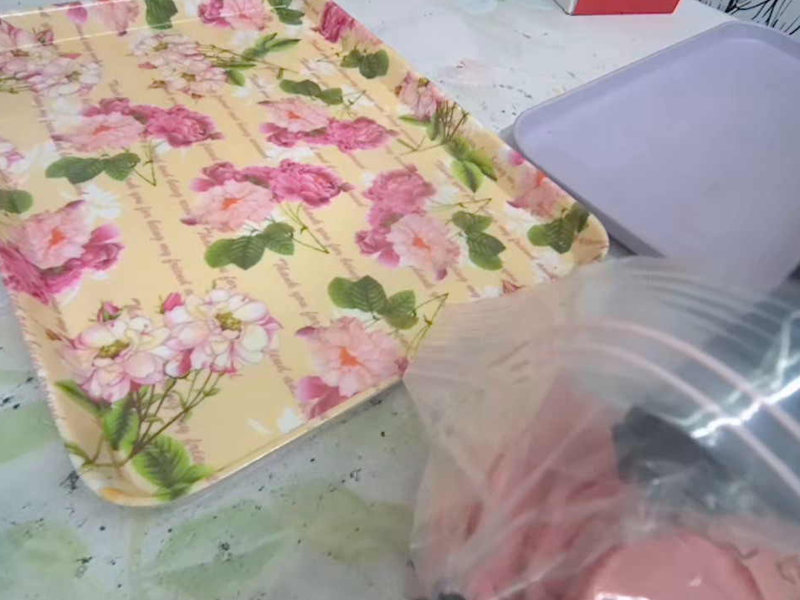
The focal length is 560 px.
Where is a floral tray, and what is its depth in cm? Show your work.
Pixel: (243, 203)
Endpoints: (4, 281), (462, 109)
Apparent size = √((462 − 4)² + (281 − 109)²) = 489 px
Real size ≈ 21.5 cm
Distance = focal length × real size / apparent size = 560 × 21.5 / 489 = 24.6 cm
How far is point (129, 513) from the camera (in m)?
0.162
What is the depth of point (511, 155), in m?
0.279
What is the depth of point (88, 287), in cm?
20.9
